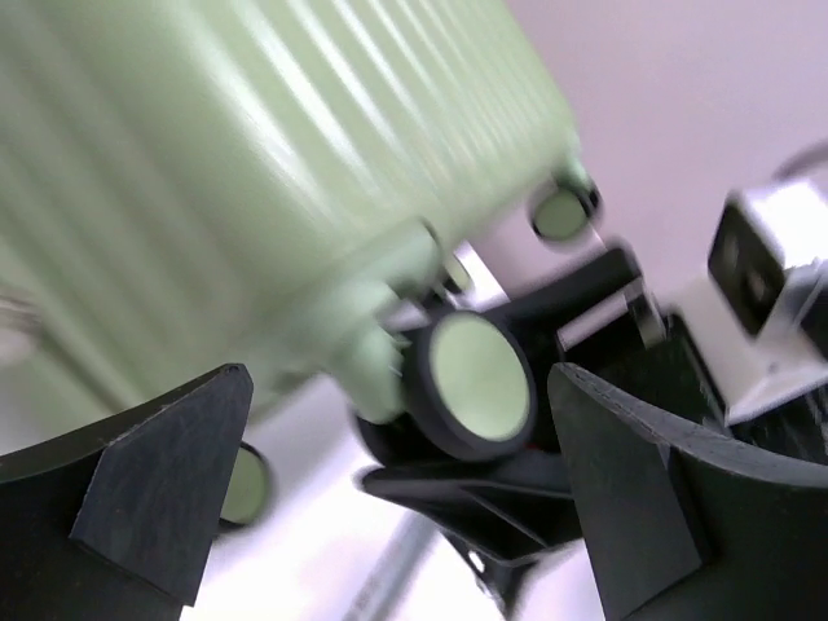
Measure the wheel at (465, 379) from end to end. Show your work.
Physical size ≈ 5.5 cm
Edge pixels: (446, 313), (488, 459)
Size in the image = √((488 − 446)² + (459 − 313)²) = 152 px
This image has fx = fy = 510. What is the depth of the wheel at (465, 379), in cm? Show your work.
Distance = focal length × physical size ÷ size in the image = 510 × 5.5 ÷ 152 = 18.5 cm
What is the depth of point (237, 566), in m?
0.326
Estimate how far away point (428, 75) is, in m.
0.254
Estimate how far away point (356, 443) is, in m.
0.431
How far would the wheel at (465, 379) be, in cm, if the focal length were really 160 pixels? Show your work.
Distance = focal length × physical size ÷ size in the image = 160 × 5.5 ÷ 152 = 5.8 cm
